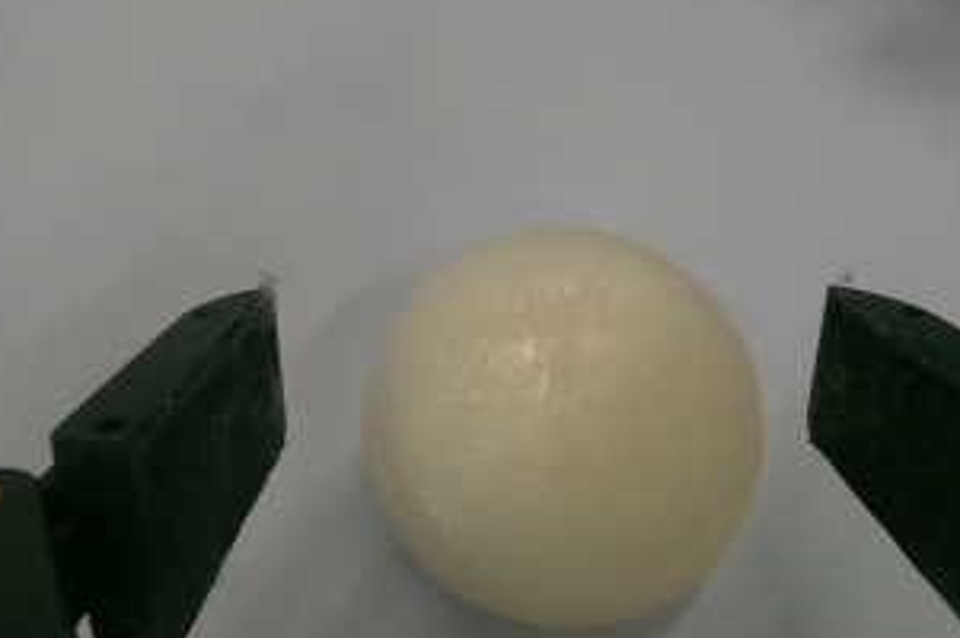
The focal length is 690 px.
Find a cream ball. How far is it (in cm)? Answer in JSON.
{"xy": [562, 422], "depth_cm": 10.8}
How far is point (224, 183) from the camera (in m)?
0.168
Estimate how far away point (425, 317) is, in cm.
11.8
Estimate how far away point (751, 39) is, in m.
0.188
